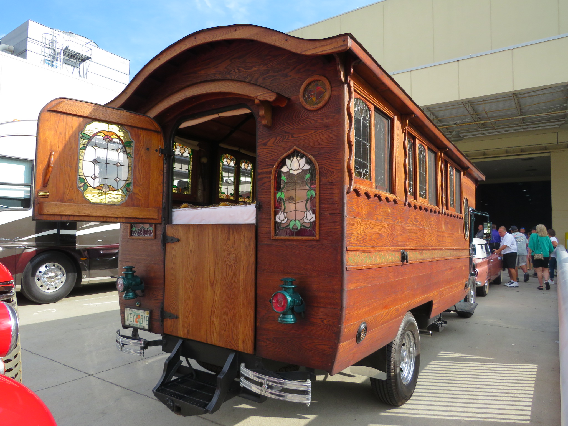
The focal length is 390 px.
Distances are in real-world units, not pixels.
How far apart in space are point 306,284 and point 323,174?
0.78m

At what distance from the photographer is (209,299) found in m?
3.18

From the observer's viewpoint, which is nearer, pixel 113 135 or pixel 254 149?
pixel 113 135

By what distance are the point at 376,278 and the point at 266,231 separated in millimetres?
943

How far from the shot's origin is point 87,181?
3.30 meters

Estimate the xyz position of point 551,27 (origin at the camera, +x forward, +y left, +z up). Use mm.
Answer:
(11930, -8242, 5721)

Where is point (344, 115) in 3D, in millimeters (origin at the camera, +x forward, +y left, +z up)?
(2658, -418, 667)

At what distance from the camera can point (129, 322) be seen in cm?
377

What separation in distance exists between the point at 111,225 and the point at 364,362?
735 centimetres

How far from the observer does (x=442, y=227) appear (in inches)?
203

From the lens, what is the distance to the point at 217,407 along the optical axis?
266 centimetres

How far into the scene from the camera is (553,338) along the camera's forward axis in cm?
592

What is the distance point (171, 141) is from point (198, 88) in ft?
2.24

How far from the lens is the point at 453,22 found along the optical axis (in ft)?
43.5

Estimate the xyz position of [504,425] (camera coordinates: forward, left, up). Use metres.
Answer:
(3.27, -1.86, -1.80)

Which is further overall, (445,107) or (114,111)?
(445,107)

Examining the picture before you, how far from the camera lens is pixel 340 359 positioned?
261 cm

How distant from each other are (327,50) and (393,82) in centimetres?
96

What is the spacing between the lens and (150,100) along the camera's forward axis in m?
3.87

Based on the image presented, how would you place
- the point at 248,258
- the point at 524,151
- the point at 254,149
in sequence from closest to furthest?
the point at 248,258
the point at 254,149
the point at 524,151

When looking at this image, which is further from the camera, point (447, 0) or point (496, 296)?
point (447, 0)

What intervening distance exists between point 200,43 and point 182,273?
198 cm

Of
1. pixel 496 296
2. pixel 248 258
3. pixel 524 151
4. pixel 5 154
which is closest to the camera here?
pixel 248 258
